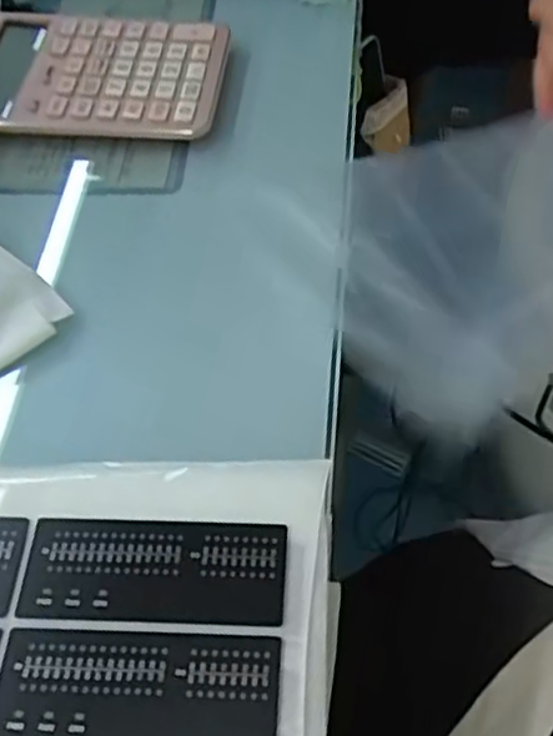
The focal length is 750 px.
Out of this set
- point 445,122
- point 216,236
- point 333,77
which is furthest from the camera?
point 445,122

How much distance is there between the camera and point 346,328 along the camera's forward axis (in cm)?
34.0

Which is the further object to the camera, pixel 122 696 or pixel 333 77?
pixel 333 77

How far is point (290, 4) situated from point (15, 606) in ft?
1.430

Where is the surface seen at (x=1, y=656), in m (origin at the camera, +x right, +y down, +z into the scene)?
(-0.093, 0.098, 0.265)

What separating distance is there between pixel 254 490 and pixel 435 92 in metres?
1.010

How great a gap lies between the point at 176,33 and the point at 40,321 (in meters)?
0.229

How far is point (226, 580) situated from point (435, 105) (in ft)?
3.565

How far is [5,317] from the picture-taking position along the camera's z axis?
1.216 feet

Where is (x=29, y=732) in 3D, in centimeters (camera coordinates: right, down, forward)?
(-7.9, 11.7, 25.2)

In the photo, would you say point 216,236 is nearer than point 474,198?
Yes

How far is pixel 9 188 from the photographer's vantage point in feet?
1.452

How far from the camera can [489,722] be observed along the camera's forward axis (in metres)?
0.355

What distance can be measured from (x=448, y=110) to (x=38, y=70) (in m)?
0.903

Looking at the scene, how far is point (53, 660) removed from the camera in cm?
26.4

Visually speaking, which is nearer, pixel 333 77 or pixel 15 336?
pixel 15 336

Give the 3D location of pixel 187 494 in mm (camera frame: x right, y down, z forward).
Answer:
(-34, 48, 292)

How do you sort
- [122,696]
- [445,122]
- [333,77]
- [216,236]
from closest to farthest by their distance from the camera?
[122,696]
[216,236]
[333,77]
[445,122]

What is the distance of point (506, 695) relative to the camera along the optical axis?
1.190ft

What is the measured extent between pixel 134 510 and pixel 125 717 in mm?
70

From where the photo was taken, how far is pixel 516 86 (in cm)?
113.9

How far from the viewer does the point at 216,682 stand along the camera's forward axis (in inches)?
10.08

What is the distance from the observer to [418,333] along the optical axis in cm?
29.8
